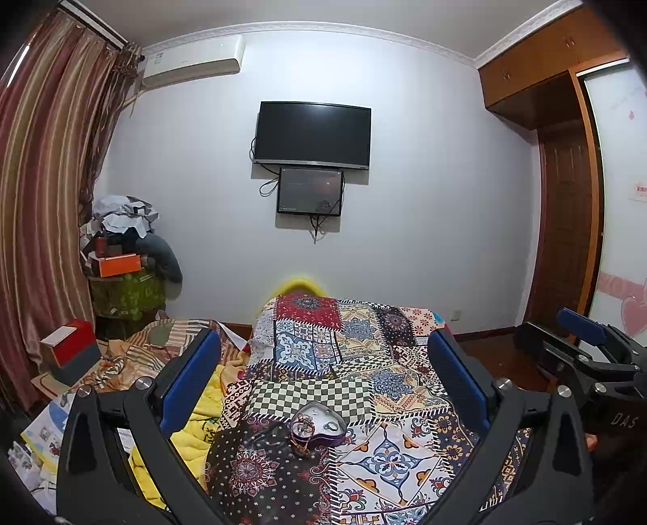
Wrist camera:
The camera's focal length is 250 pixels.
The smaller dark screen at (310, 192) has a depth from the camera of 1473 millimetres.
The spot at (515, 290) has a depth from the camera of 1821 millimetres.
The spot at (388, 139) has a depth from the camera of 1514 millimetres.
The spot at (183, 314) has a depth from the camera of 1628 millimetres.
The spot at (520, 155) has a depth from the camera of 1593 millimetres.
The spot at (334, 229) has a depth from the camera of 1601 millimetres.
